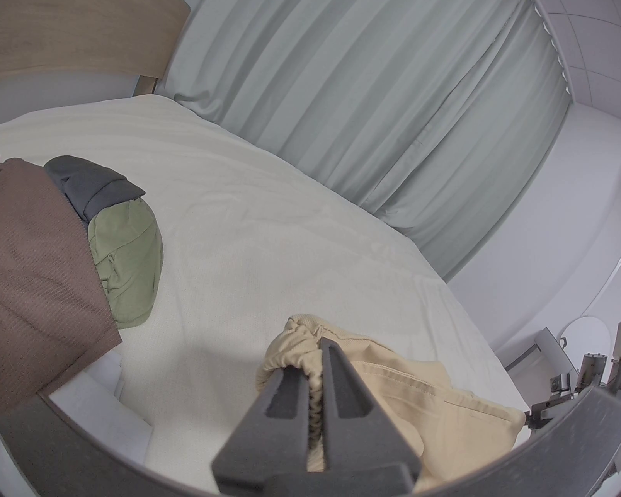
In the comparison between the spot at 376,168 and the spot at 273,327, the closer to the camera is the spot at 273,327.
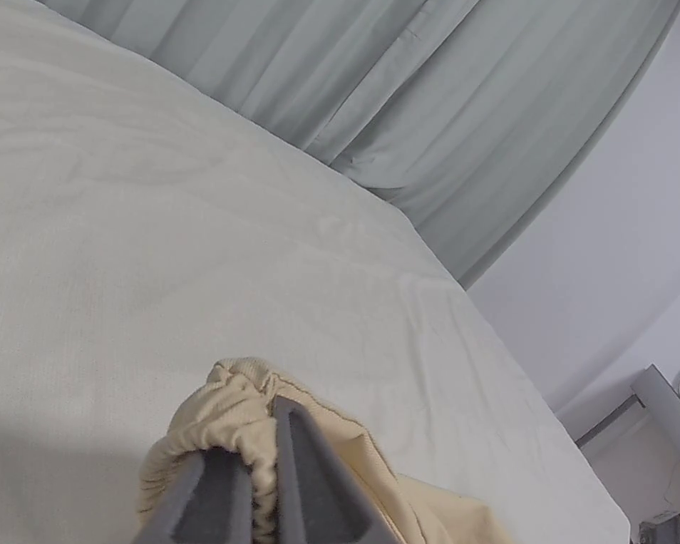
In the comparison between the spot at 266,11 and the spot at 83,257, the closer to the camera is the spot at 83,257.
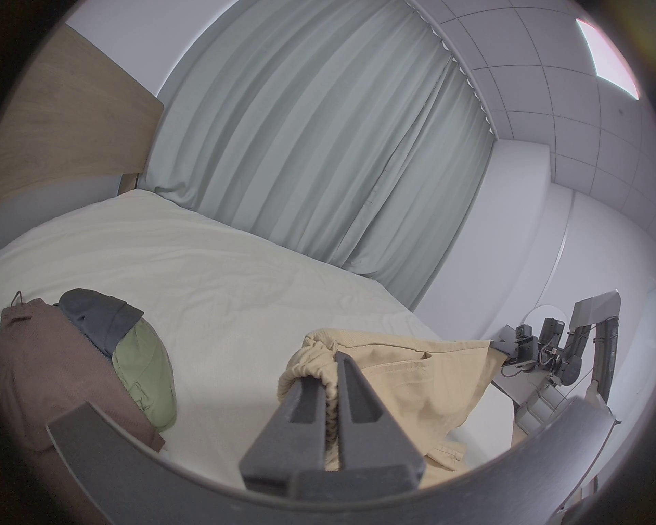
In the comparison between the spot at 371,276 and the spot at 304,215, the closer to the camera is the spot at 304,215.
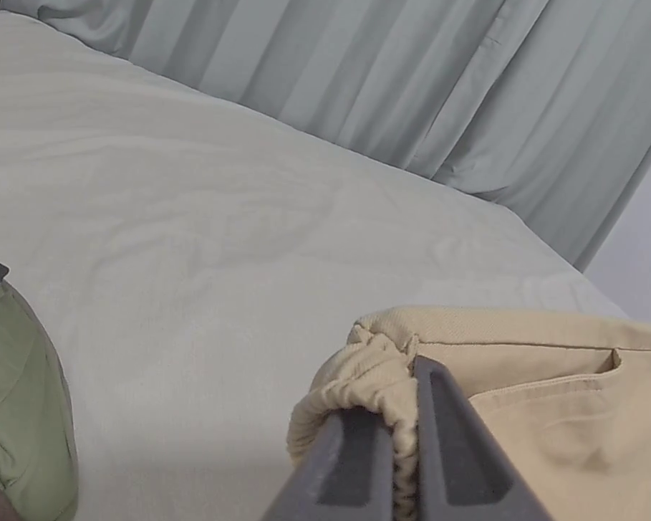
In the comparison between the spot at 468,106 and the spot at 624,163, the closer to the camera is the spot at 468,106.
